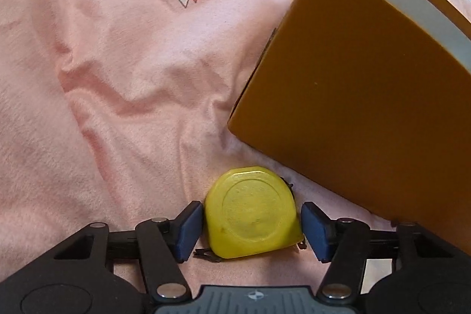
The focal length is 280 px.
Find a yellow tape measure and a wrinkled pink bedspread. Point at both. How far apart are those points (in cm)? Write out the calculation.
Yellow tape measure: pixel (252, 212), depth ≈ 13.7 cm
Wrinkled pink bedspread: pixel (84, 59), depth ≈ 14.1 cm
Difference across the image ≈ 13.1 cm
Depth difference = 14.1 − 13.7 = 0.4 cm
Total distance = √(difference across the image² + depth difference²) = √(13.1² + 0.4²) = 13.1 cm
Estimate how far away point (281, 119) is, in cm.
14.7
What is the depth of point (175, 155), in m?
0.16
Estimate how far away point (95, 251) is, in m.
0.07
